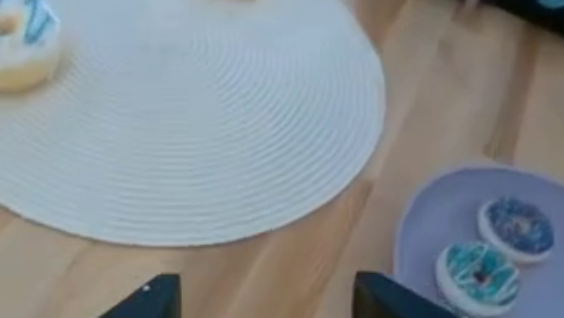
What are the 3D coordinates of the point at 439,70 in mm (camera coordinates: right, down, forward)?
(131, -74, 503)

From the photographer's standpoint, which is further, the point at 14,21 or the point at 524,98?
the point at 524,98

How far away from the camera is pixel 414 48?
1.689 feet

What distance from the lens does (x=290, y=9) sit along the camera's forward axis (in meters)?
0.501

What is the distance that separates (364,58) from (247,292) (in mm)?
246

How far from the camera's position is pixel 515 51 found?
1.824 ft

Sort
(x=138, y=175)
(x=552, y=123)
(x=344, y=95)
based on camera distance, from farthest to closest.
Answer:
(x=552, y=123) → (x=344, y=95) → (x=138, y=175)

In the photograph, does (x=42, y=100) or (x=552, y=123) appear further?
(x=552, y=123)

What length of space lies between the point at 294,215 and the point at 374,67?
177 millimetres

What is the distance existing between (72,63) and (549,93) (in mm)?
402

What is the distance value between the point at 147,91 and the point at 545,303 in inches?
11.56

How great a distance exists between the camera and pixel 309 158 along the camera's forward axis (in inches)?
15.53

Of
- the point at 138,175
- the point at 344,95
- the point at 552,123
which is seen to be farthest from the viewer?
the point at 552,123

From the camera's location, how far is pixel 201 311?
0.300 metres

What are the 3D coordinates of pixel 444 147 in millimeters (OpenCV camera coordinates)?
(120, -8, 442)

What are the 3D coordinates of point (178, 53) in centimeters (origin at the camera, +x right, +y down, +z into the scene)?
(-7.9, -7.9, 42.8)

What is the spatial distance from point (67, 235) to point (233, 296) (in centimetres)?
10.0

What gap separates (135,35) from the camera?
426 mm

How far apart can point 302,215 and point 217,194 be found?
2.20 inches

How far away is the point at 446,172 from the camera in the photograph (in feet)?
1.273

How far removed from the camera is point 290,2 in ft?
1.669

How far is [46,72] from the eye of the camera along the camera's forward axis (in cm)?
36.0

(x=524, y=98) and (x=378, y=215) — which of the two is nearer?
(x=378, y=215)
